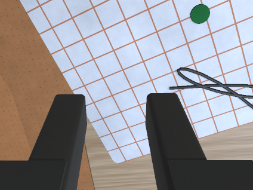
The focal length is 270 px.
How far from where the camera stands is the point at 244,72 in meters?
0.324

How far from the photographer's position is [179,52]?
0.314 meters

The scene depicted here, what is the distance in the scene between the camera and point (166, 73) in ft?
1.069

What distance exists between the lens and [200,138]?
0.370 metres

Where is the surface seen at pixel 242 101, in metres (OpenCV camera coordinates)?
(0.141, 0.009, 0.342)

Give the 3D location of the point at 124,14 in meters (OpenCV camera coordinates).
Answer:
(-0.002, -0.087, 0.294)

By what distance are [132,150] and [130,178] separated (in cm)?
5.4

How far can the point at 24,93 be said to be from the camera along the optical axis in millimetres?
1048

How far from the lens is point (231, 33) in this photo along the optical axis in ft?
0.998

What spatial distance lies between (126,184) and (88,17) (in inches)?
9.99

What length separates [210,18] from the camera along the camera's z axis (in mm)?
297

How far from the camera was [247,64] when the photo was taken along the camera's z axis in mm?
320

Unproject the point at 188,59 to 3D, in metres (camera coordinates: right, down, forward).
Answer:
(0.070, -0.041, 0.318)

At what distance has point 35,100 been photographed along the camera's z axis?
1061 mm
